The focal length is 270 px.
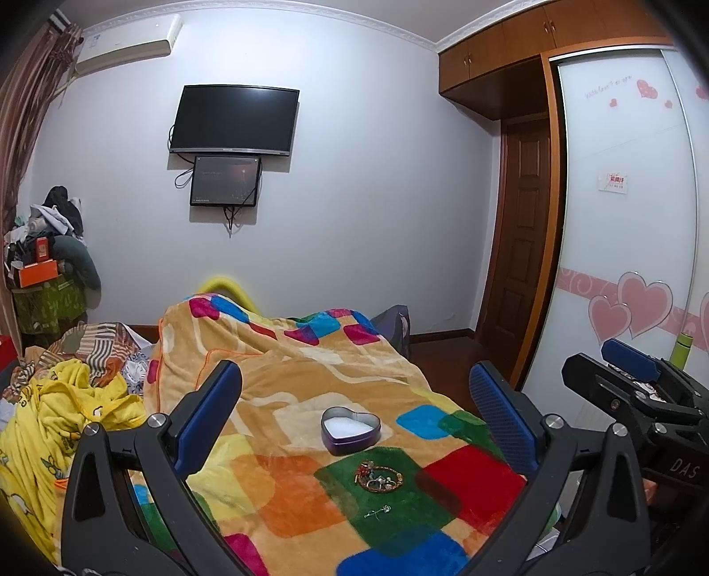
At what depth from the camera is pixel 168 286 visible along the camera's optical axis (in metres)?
1.382

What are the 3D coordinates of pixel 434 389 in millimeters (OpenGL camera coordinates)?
(489, -644, -1558)

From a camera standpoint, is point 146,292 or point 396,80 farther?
point 396,80

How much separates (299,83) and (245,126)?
46.9 centimetres

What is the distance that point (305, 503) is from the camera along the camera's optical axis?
0.794ft

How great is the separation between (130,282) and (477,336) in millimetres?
2748

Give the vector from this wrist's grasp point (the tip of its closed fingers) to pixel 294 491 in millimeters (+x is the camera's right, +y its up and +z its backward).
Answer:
(-74, -215, -125)

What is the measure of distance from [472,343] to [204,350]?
7.239ft

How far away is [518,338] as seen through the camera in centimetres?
182.6

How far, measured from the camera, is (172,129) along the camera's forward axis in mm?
1144

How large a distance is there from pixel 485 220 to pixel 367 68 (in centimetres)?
158.3

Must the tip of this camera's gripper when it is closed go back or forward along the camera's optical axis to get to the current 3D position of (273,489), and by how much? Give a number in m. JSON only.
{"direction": "forward", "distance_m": 0.118}

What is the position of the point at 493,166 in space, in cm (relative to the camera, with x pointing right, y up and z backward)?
(122.8, 105.6, -202.7)

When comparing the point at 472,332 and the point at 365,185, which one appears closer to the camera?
the point at 365,185

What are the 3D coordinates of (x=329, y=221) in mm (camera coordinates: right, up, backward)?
(-159, 404, -1667)

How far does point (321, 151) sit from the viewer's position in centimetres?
152.9

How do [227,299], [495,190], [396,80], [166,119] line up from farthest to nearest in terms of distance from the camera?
1. [495,190]
2. [396,80]
3. [166,119]
4. [227,299]

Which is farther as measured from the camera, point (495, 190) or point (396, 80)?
point (495, 190)

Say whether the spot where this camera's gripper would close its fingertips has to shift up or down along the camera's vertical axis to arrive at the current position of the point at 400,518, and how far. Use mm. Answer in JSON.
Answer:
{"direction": "down", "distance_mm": 253}

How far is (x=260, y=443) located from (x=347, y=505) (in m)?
0.155

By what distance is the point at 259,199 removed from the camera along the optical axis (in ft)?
4.843

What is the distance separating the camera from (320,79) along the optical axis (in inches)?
54.38

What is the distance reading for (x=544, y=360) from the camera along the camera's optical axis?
1.063 m

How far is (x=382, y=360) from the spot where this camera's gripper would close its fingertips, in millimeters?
760

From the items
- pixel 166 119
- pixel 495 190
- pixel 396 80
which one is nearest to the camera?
pixel 166 119

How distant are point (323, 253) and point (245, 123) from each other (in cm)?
94.7

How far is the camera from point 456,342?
2258 mm
